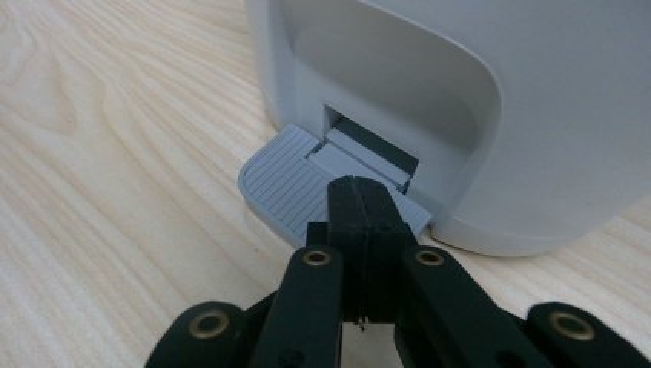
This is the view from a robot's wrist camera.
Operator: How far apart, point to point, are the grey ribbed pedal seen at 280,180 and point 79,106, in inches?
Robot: 4.6 in
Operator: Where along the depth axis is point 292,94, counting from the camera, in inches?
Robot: 5.0 in
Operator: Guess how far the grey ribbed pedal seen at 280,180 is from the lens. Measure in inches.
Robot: 4.9 in
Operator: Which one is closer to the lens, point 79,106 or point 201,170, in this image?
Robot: point 201,170
